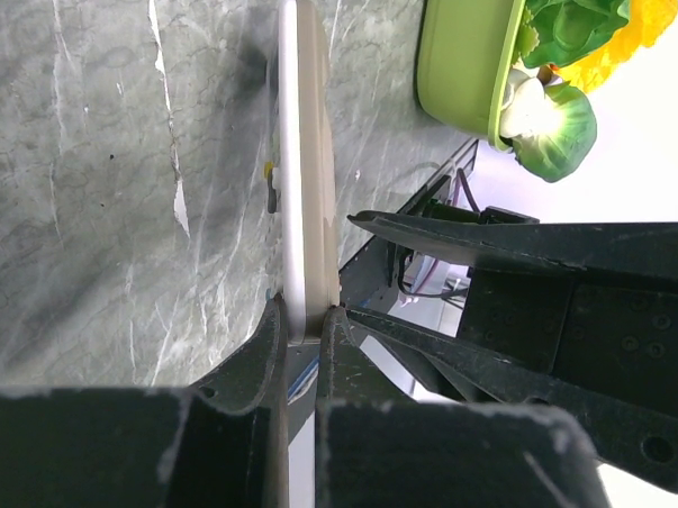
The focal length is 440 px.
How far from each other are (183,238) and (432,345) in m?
0.111

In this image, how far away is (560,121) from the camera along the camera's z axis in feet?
1.413

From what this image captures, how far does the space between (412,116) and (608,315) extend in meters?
0.295

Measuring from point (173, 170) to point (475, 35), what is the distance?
27.0cm

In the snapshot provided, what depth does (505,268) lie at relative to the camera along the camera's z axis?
18.6 centimetres

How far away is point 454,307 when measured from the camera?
2.646ft

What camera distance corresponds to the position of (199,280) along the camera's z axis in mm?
205

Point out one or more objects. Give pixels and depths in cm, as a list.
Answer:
- remote control (306, 181): 14.9 cm

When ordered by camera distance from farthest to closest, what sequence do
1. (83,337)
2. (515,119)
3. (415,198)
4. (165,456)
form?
(415,198), (515,119), (83,337), (165,456)

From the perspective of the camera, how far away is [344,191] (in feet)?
1.060

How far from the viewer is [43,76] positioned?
0.394ft

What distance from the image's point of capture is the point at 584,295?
0.171m

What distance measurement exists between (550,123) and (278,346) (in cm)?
40.8

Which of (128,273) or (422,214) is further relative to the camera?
(422,214)

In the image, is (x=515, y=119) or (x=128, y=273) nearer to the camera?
(x=128, y=273)

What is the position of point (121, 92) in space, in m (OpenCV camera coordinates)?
(-0.071, -0.053, 0.143)

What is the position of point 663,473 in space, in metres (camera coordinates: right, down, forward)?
(0.094, 0.064, 0.127)

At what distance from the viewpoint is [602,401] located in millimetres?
139
